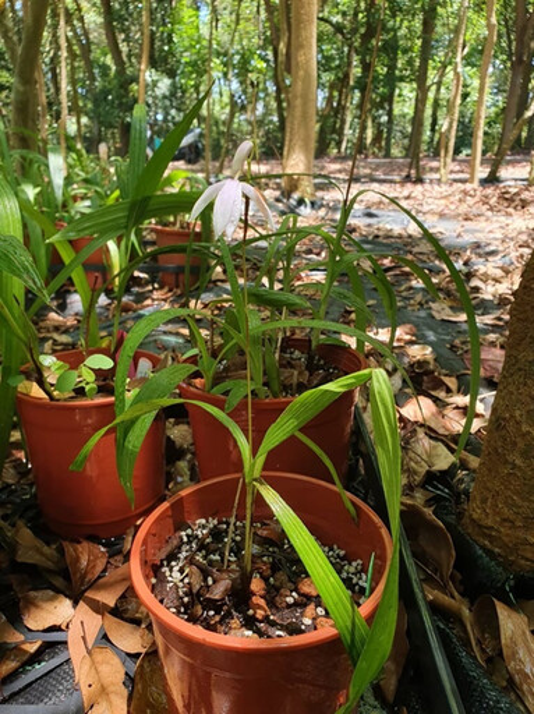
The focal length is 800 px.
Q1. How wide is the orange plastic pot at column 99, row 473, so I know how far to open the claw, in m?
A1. Around 0.171 m.

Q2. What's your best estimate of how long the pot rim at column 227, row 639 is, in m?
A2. Around 0.149 m.

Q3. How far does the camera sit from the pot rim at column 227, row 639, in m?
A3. Around 0.463 m.

